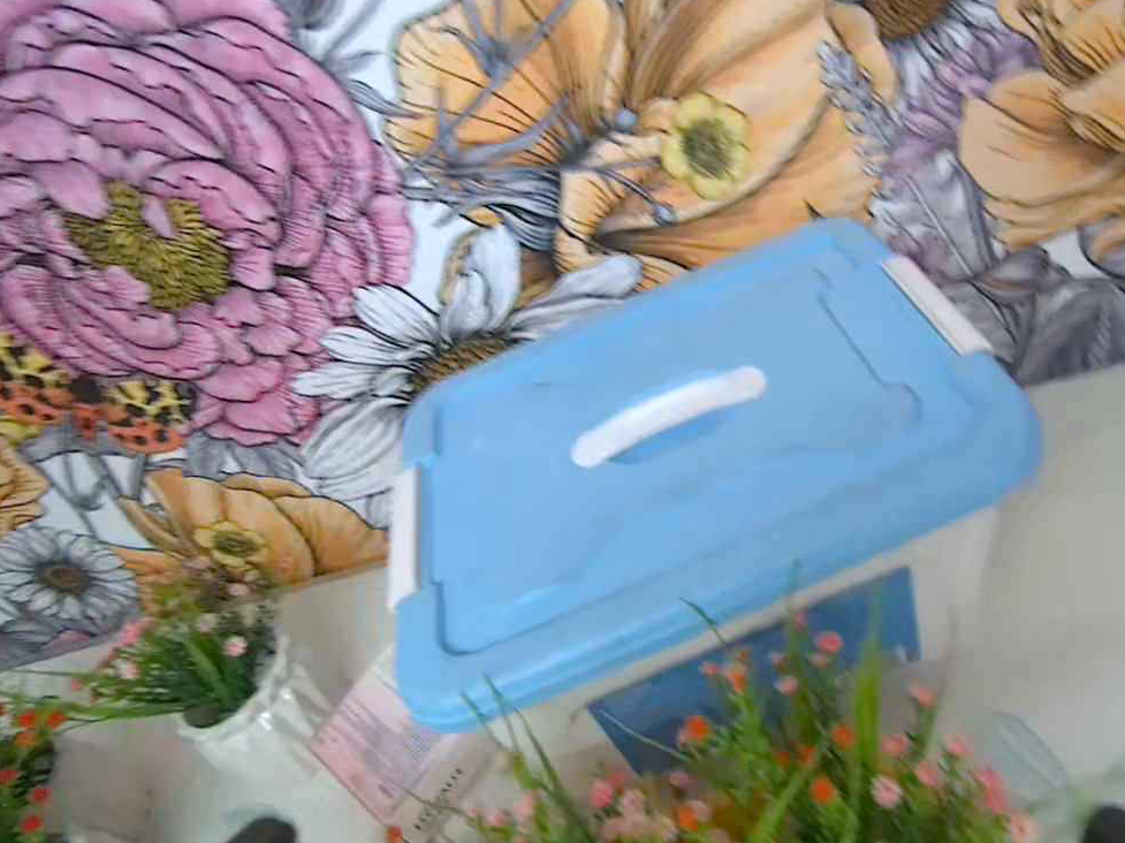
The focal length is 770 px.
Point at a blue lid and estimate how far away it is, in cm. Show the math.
Position in the image: (706, 463)
Endpoints: (415, 576), (950, 343)
Apparent size = sqrt((950 - 415)^2 + (576 - 343)^2) = 584 px
True size: about 29.5 cm
Distance from the camera = focal length * true size / apparent size = 770 * 29.5 / 584 = 38.9 cm
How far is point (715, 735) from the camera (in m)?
0.32
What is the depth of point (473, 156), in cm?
50.7
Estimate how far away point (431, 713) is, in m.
0.35
